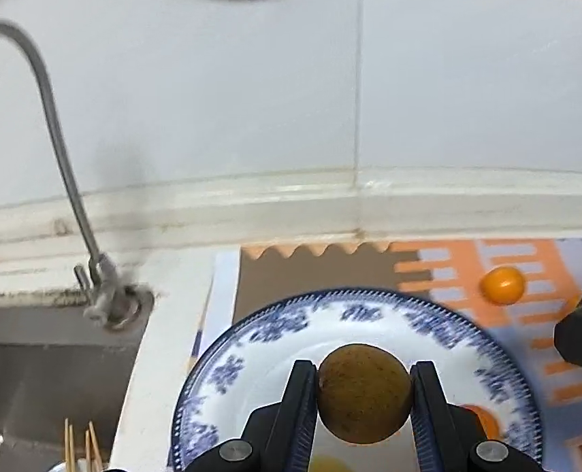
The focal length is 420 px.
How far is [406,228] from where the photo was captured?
38.5cm

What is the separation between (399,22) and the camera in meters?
0.293

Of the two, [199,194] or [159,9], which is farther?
[199,194]

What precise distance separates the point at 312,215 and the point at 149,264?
0.159 m

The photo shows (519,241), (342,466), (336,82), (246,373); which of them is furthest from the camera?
(519,241)

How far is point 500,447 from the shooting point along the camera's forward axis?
6.7 centimetres

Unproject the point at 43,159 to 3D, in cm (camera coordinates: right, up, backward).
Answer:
(-25.2, 7.9, -36.3)

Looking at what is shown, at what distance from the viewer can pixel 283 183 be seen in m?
0.378

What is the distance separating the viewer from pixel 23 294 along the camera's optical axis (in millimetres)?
368

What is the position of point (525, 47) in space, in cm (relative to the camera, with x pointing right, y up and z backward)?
(19.4, 16.9, -29.4)

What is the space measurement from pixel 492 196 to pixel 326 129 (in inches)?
6.69

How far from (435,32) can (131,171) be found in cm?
29.4

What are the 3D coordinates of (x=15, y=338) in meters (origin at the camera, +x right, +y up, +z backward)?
(-0.269, -0.089, -0.330)

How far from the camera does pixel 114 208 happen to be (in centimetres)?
38.5

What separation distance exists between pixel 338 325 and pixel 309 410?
0.192 m

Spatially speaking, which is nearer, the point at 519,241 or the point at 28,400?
the point at 28,400

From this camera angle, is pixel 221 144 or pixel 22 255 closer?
pixel 221 144

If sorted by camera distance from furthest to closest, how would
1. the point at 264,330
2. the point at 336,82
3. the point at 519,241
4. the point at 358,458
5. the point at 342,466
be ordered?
the point at 519,241 > the point at 336,82 > the point at 264,330 > the point at 358,458 > the point at 342,466

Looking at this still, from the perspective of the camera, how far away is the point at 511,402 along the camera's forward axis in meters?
0.211

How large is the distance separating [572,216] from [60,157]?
473 millimetres

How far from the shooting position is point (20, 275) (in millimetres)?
387

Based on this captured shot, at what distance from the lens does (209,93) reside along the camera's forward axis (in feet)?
1.092

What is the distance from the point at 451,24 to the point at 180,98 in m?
0.231
